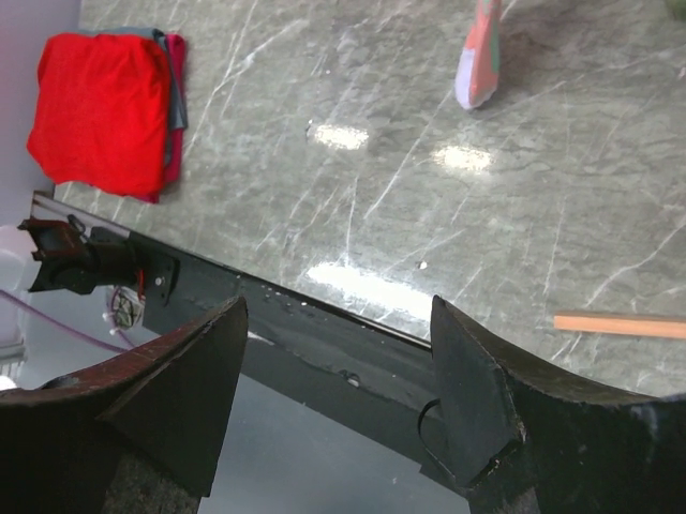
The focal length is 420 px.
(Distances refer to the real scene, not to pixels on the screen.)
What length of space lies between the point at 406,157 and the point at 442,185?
1.92 inches

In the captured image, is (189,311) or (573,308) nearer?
(573,308)

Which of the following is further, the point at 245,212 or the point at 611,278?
the point at 245,212

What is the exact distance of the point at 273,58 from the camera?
0.513m

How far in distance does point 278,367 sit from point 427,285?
21.2cm

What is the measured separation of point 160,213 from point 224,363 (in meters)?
0.551

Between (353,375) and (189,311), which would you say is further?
(189,311)

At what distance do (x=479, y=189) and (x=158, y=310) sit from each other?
47.1 cm

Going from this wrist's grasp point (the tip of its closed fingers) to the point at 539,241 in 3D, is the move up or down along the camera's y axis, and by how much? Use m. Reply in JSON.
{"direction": "up", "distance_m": 0.031}

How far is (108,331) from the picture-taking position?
2.166 ft

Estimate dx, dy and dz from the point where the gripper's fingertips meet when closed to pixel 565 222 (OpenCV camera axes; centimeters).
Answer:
(19.4, -4.7, 22.0)

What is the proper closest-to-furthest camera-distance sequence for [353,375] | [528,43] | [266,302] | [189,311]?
[528,43], [353,375], [266,302], [189,311]

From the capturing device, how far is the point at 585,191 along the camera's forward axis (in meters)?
0.362

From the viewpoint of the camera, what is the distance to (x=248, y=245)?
534 millimetres

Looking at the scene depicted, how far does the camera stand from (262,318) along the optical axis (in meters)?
0.519

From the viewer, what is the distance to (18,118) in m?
0.709

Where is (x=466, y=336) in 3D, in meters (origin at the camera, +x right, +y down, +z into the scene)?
(0.028, 0.020, 0.103)

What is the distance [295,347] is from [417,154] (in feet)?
0.848

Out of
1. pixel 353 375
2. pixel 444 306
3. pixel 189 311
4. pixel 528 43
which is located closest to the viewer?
pixel 444 306

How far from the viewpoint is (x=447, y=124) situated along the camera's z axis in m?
0.416

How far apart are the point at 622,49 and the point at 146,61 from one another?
0.535 metres

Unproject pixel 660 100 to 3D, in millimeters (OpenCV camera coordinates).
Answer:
(250, -125, 337)

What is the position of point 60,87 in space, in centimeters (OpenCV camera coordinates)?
(-43.8, -25.3, 62.8)

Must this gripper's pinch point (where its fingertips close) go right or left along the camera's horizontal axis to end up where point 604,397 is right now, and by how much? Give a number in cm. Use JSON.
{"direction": "right", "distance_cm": 4.3}

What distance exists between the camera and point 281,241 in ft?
1.672

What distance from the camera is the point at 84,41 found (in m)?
0.589

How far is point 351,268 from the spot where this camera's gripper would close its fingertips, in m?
0.318
